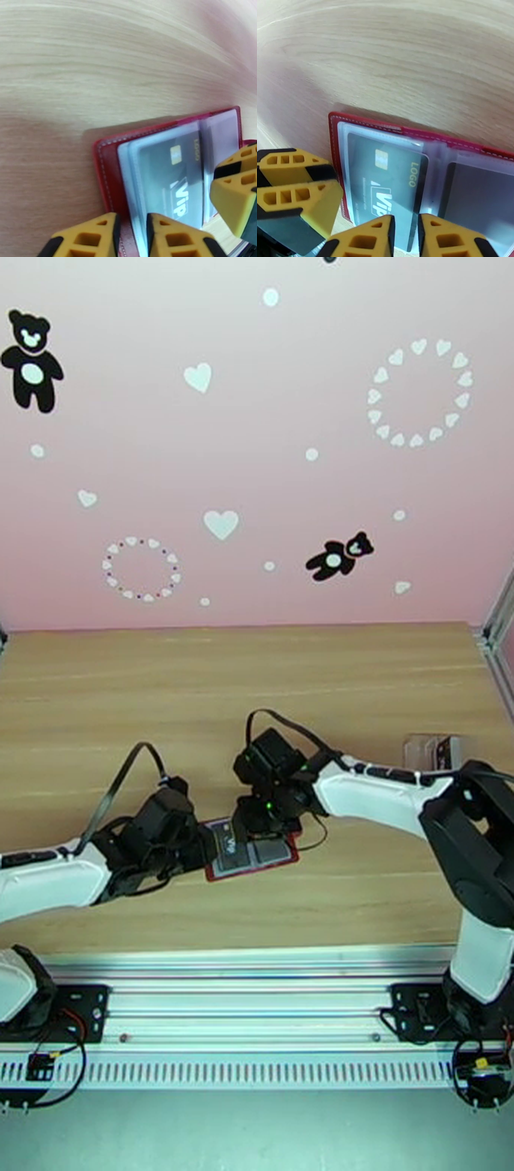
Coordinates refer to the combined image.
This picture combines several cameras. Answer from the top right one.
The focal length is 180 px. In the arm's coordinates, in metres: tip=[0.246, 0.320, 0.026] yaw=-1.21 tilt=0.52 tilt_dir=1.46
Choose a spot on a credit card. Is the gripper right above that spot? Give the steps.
Credit card: at (386, 181)
Going straight down, the gripper lands at: (416, 210)
Error right in the image ≈ -0.020 m
Error up in the image ≈ 0.016 m
Image right, in the arm's axes = (cos(yaw), sin(yaw)) = (cos(-1.21), sin(-1.21)) = (0.353, -0.936)
Image up, in the arm's axes = (-sin(yaw), cos(yaw)) = (0.936, 0.353)
Move = error right × image right + error up × image up = -0.020 × (0.353, -0.936) + 0.016 × (0.936, 0.353) = (0.008, 0.024) m
Target = tip + move = (0.246, 0.320) + (0.008, 0.024) = (0.254, 0.344) m
Distance to move = √(0.008² + 0.024²) = 0.025 m
Lined up (within 0.02 m)? 0.025 ≥ 0.02, so no
